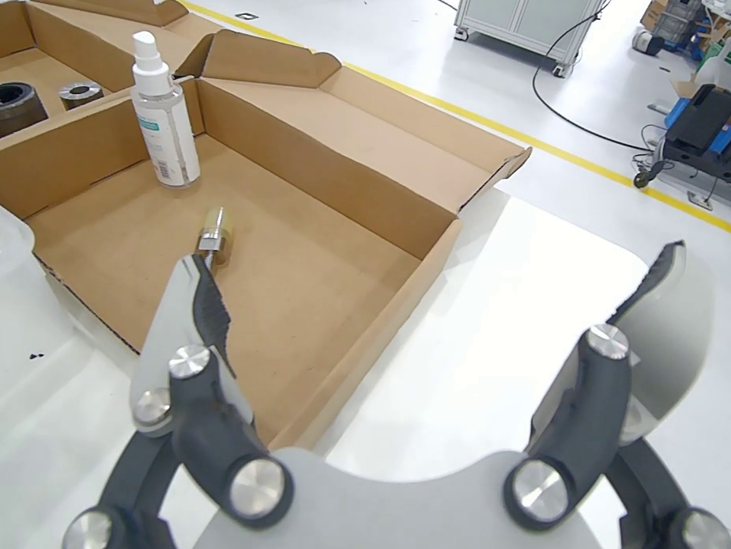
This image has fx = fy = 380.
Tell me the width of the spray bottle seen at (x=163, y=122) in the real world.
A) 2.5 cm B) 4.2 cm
B
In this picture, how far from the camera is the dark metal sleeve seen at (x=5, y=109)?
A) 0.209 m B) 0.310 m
B
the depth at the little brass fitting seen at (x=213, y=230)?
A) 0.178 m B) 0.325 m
B
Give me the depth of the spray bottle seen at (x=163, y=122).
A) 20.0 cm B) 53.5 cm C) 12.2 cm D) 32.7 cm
D
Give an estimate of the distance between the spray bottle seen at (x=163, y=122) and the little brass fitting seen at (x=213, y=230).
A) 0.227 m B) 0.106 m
B
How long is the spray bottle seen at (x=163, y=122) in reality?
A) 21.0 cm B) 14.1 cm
B
